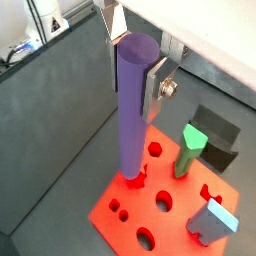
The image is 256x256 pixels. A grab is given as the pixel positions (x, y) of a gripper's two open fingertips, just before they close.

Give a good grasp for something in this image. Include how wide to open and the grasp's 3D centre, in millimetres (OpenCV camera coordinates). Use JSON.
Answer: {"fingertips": [[185, 201], [244, 244]], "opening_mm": 89, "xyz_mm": [139, 109, 244]}

